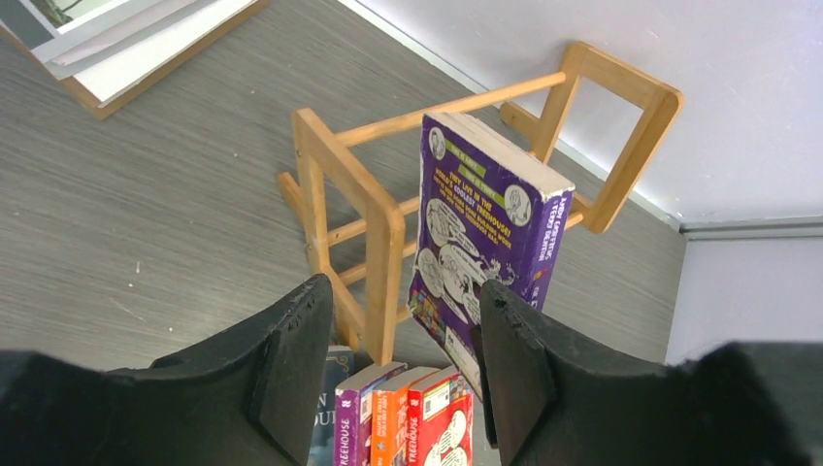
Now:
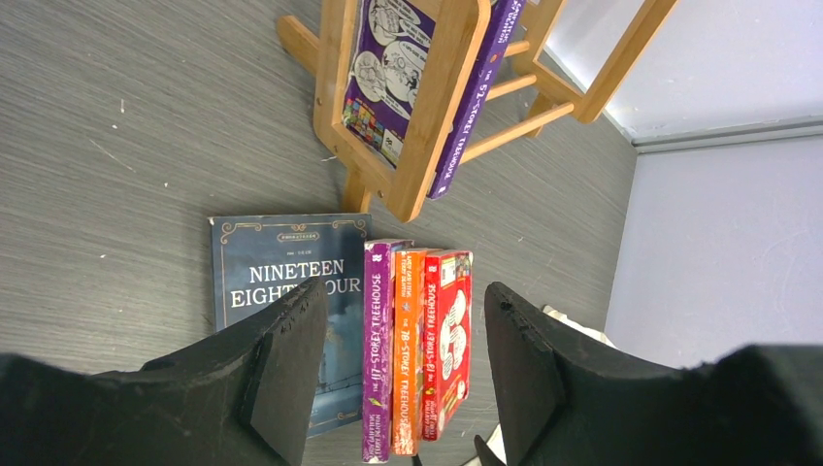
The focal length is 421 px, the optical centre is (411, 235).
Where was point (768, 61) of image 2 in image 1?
[814, 161]
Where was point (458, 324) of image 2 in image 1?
[455, 447]
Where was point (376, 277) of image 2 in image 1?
[344, 422]
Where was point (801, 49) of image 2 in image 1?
out of view
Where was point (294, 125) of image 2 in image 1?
[290, 263]
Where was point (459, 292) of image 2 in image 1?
[457, 414]
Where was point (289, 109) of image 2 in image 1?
[286, 249]
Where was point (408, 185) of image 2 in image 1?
[373, 339]
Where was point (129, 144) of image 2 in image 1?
[141, 298]
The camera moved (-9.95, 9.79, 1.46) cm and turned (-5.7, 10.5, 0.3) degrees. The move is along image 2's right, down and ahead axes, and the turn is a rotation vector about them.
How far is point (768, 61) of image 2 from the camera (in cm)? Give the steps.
Same point in image 1: (814, 161)
Lens distortion: small
Corrected for the turn = (814, 161) rotated by (5.7, -10.5, -0.3) degrees = (693, 129)
Parallax in x = 693 - 768 = -75 px
Pixels from centre = 693 - 411 = 282 px
Depth = (focal length · move right - pixels from centre · move ahead) / parallax = (421 · (-9.95) - 282 · 1.46) / (-75) = (-4188.95 - 411.72) / (-75) = -4600.67 / (-75) = 61.3 cm
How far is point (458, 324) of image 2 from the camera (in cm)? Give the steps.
Same point in image 1: (455, 447)
Lens distortion: small
Corrected for the turn = (455, 447) rotated by (5.7, -10.5, -0.3) degrees = (378, 396)
Parallax in x = 378 - 458 = -80 px
Pixels from centre = 378 - 411 = -33 px
Depth = (focal length · move right - pixels from centre · move ahead) / parallax = (421 · (-9.95) - (-33) · 1.46) / (-80) = (-4188.95 - (-48.18)) / (-80) = -4140.77 / (-80) = 51.8 cm
